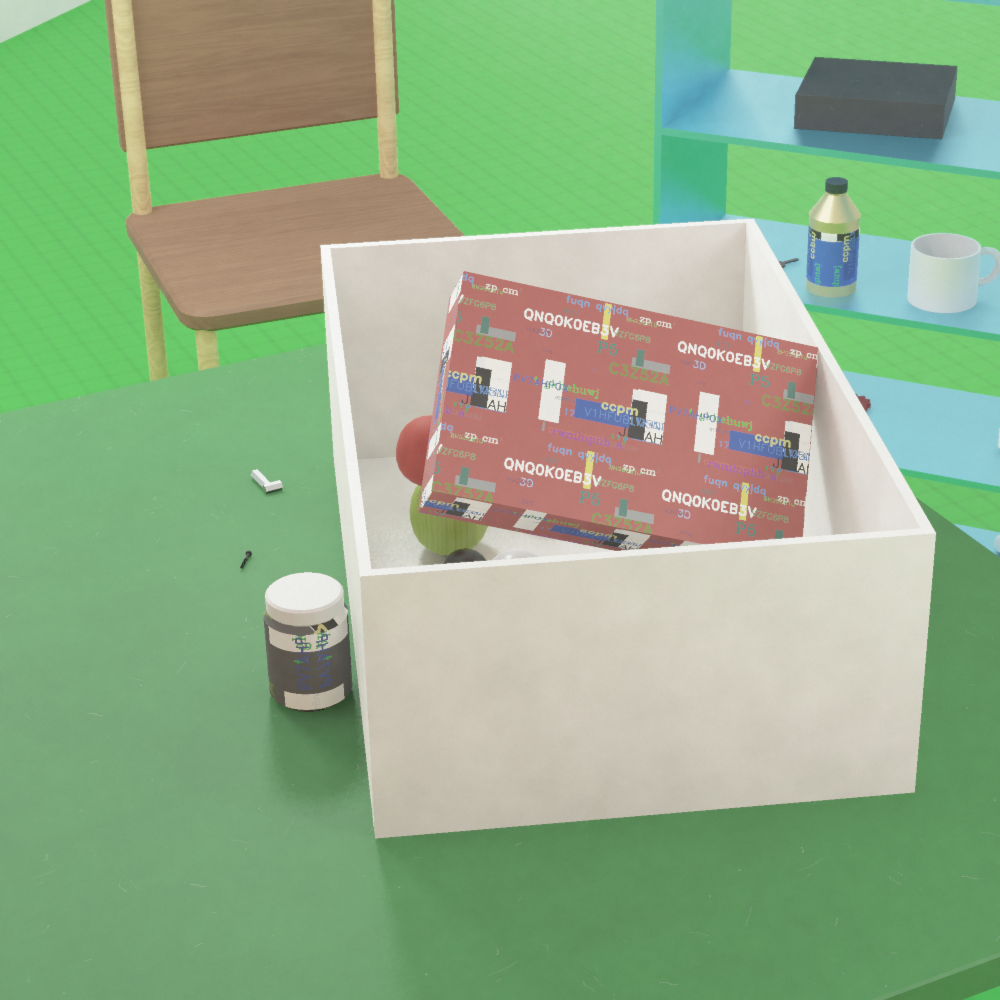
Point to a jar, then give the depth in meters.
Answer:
(307, 642), 1.752 meters

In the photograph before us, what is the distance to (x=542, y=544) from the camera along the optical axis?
201.1 cm

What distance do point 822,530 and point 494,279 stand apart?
0.346m

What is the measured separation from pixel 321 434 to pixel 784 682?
0.732 m

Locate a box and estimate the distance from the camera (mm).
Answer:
(615,422), 1783 mm

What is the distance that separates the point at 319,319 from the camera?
410.9cm

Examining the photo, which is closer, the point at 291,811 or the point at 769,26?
the point at 291,811

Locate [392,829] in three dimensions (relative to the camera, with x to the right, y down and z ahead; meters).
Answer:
(-0.078, 0.238, 1.641)

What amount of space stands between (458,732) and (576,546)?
428 mm

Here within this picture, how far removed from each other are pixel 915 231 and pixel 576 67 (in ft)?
4.077

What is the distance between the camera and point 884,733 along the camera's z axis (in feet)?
5.416

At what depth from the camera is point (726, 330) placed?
1.830 meters

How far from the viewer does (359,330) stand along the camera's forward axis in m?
2.098

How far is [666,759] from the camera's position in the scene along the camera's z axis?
64.55 inches

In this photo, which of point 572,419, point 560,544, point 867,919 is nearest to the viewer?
point 867,919

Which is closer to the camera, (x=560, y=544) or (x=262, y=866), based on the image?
(x=262, y=866)

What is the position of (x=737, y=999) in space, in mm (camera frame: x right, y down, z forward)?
(155, 326, 1483)

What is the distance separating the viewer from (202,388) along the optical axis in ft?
7.589

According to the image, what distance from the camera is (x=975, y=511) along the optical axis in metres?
3.431
